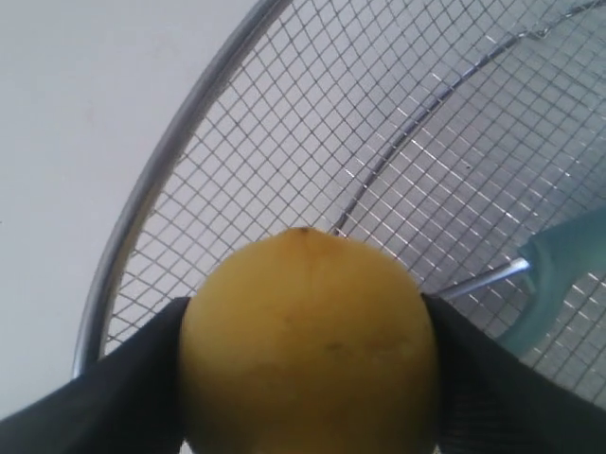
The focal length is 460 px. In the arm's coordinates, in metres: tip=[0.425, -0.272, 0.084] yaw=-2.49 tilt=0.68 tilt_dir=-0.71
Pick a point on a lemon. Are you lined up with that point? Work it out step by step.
Lemon: at (309, 349)
Spot straight below the gripper: (308, 330)
Gap right in the image ≈ 0.006 m
Gap up in the image ≈ -0.005 m
Image right, in the arm's axes = (cos(yaw), sin(yaw)) = (cos(-2.49), sin(-2.49)) = (-0.795, -0.606)
Image up, in the arm's axes = (-sin(yaw), cos(yaw)) = (0.606, -0.795)
Move = gap right * image right + gap up * image up = 0.006 * (-0.795, -0.606) + (-0.005) * (0.606, -0.795) = (-0.008, 0.000) m
Goal = tip + move = (0.425, -0.272) + (-0.008, 0.000) = (0.417, -0.272) m
Length of the move = sqrt((-0.008)^2 + 0.000^2) = 0.008 m
Lined up (within 0.02 m)? 0.008 < 0.02, so yes
